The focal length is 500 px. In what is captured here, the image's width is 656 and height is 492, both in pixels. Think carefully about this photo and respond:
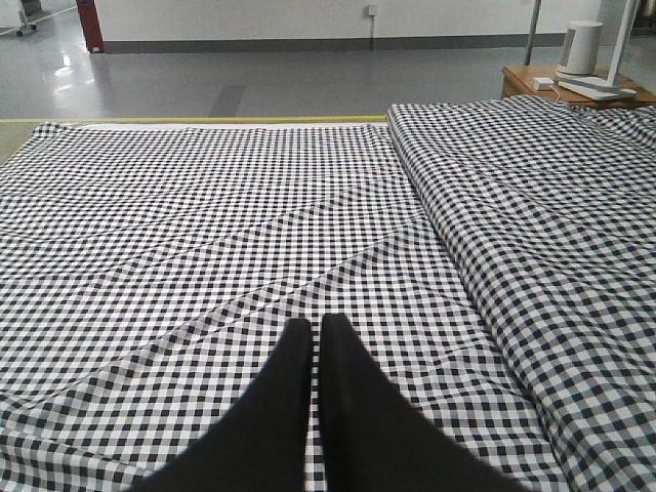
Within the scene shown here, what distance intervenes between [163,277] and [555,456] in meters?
0.595

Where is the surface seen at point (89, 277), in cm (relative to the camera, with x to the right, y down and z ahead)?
(-36.8, 8.2, 82.6)

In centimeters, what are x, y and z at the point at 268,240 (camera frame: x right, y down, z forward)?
(-8.6, 2.5, 89.8)

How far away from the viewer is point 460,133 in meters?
1.250

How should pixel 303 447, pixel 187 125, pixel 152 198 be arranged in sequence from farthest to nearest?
pixel 187 125
pixel 152 198
pixel 303 447

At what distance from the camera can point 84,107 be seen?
348.1cm

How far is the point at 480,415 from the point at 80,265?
0.659m

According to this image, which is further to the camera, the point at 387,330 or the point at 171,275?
the point at 171,275

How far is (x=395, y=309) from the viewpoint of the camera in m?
0.751

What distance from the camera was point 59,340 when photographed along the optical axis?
0.710 meters

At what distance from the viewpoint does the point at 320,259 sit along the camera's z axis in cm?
85.1

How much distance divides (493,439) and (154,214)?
0.711 meters

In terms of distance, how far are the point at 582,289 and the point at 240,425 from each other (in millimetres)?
727

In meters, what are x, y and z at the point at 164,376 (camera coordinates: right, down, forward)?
(-0.193, 0.191, 0.645)

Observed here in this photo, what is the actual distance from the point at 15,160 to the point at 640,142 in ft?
5.206

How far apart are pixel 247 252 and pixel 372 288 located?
0.227 m

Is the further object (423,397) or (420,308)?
(420,308)

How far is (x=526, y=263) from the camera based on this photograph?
2.218 feet

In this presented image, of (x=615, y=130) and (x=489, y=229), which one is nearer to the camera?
(x=489, y=229)

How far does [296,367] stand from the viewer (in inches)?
3.94

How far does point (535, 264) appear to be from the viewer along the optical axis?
2.208 feet

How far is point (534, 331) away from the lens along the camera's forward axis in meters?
0.580

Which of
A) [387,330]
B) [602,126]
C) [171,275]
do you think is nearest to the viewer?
[387,330]
